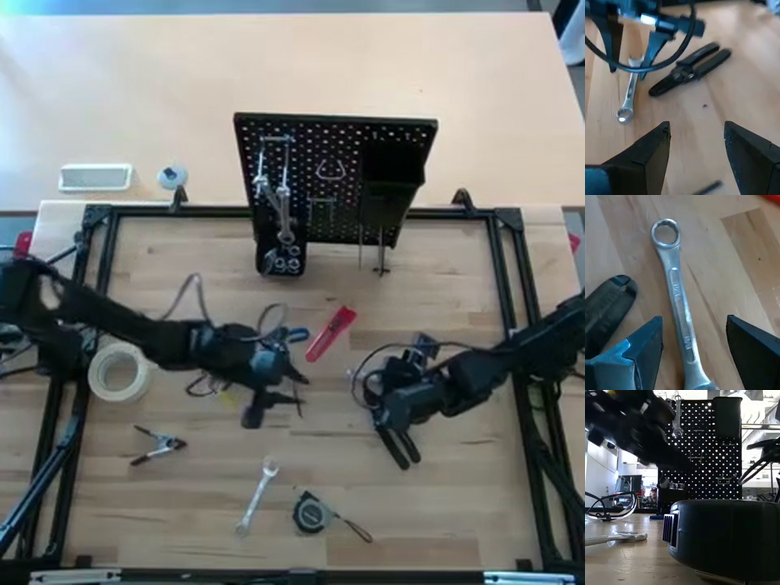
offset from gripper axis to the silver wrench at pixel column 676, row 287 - Left: 1.3 cm; up: 1.7 cm.
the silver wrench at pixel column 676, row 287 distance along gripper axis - 1.8 cm.
